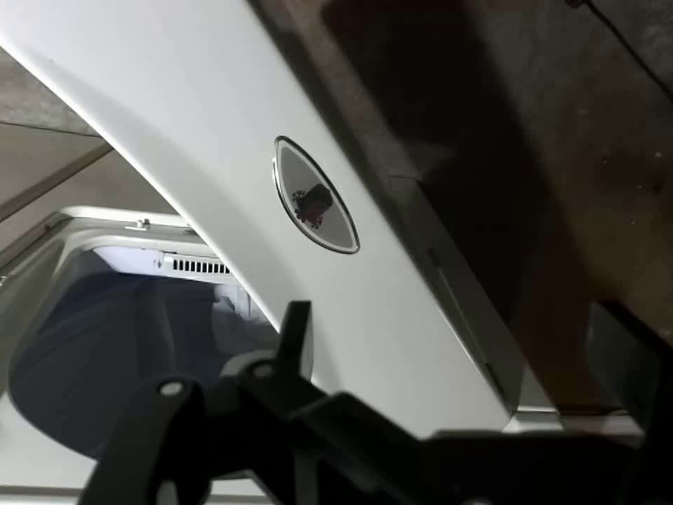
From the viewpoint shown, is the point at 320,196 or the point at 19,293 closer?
the point at 320,196

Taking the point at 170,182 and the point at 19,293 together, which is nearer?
the point at 170,182

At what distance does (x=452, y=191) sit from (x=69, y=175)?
846 millimetres

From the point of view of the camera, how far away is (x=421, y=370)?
0.40 meters

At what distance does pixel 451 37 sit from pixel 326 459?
46.81 inches

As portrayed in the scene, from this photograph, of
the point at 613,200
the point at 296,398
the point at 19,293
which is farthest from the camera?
the point at 613,200

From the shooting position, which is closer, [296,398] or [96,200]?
[296,398]

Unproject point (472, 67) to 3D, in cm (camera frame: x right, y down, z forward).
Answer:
(30.8, -42.0, 116.0)

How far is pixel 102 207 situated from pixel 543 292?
113.7cm

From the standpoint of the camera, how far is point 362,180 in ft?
1.05

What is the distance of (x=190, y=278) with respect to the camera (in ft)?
2.59

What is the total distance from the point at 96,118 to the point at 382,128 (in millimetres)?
982

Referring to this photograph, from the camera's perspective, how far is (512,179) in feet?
4.19

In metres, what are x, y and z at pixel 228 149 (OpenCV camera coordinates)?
(-0.064, -0.061, 0.306)

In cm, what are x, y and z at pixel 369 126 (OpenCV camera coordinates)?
(7.9, -29.8, 121.5)

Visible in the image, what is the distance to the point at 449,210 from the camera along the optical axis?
131.5cm

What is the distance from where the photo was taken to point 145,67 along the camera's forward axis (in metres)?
0.28

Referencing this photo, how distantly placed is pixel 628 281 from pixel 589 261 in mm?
138

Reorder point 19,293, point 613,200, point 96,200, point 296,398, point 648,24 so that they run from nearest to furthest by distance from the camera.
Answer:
1. point 296,398
2. point 19,293
3. point 96,200
4. point 648,24
5. point 613,200

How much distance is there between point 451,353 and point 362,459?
32.9 cm

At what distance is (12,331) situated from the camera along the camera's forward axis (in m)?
0.58

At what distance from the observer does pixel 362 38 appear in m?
1.13

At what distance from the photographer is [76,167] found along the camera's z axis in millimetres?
935
